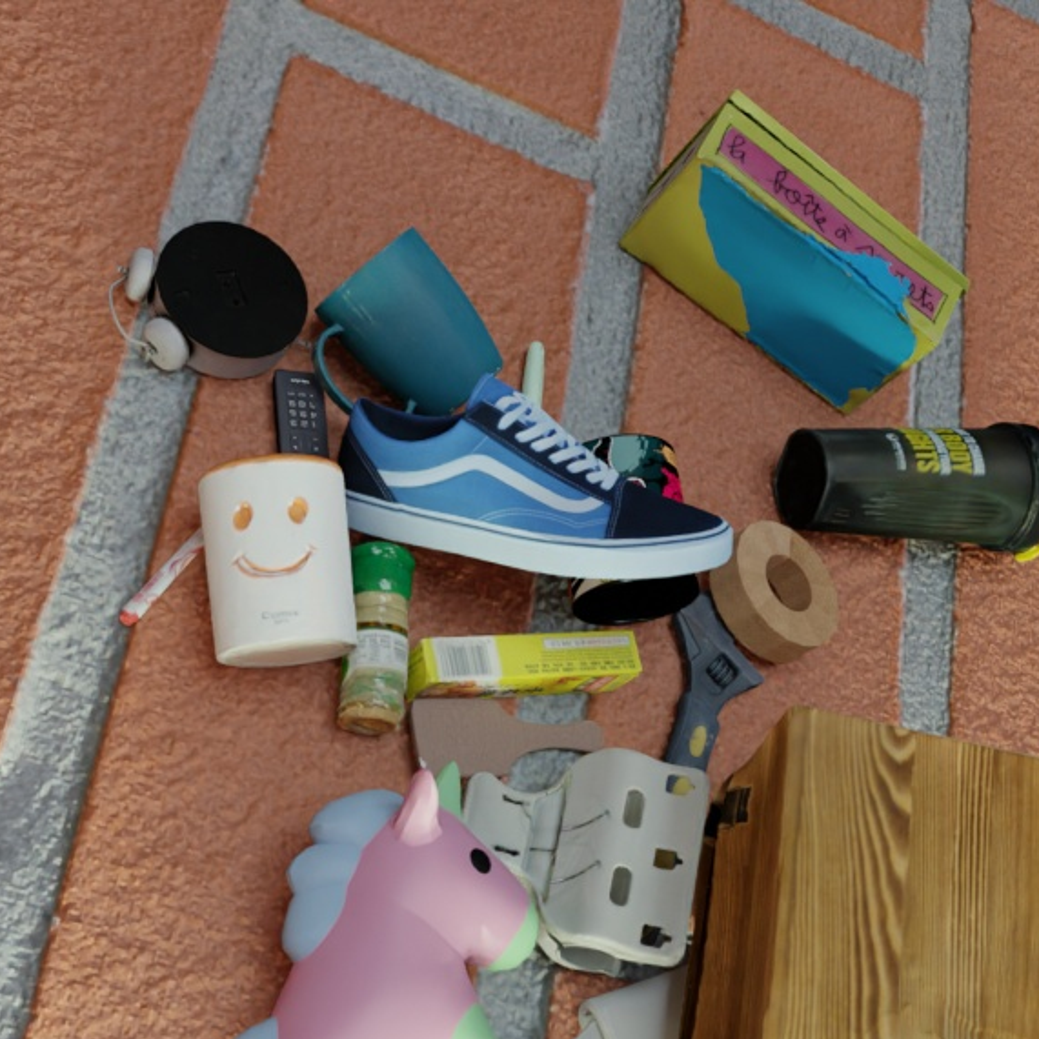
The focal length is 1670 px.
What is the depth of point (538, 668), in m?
1.010
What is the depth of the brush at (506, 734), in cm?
101.9
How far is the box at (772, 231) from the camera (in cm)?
119.5
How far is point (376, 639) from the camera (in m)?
0.964
